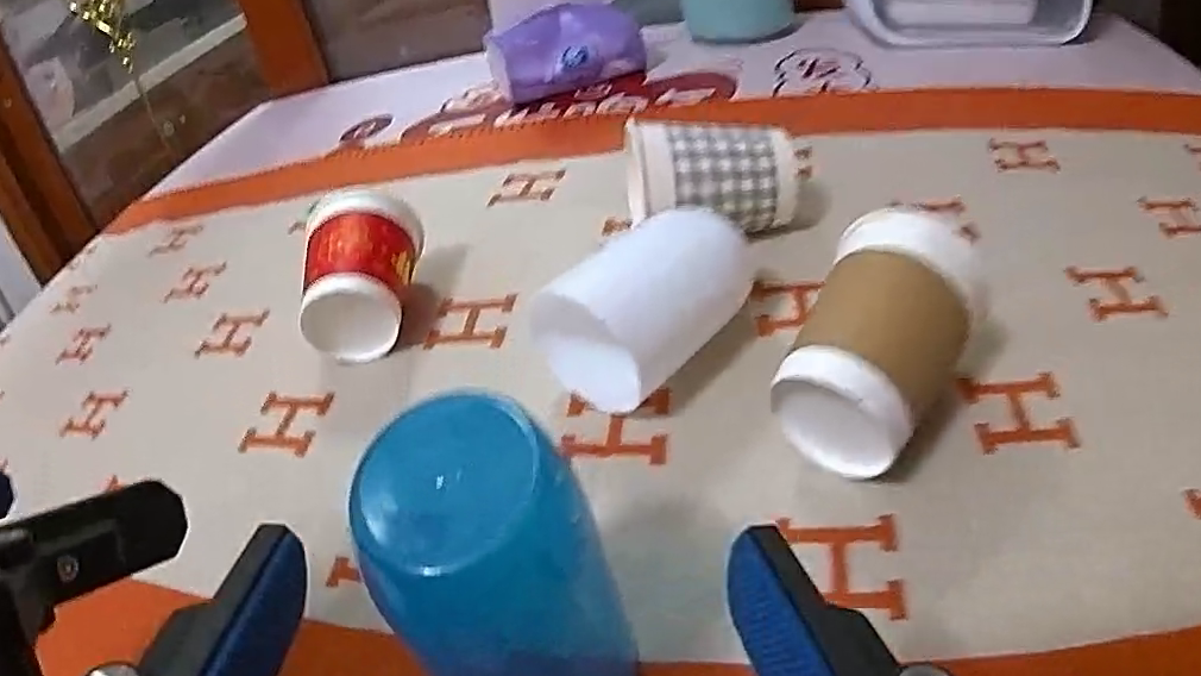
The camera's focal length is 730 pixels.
**What is the distance between the camera and the blue plastic cup at 470,519 (centimetres)?**
Around 16 cm

**What is the distance between the camera and the white cup at 635,310 (centimetres)?**
Around 29 cm

**What is the distance between the camera and the brown paper cup at 886,331 (centimetres)?**
Around 23 cm

**What is the distance between the camera and the red paper cup at 365,239 (centimetres)?**
Around 39 cm

**To pick up the white cup at 635,310, how wide is it across (centimetres)?**
Around 6 cm

**Please check if the red paper cup at 365,239's width goes beyond 3 cm.**
Yes

**What is the maximum extent of the white cup at 635,310 (centimetres)?**
Around 11 cm

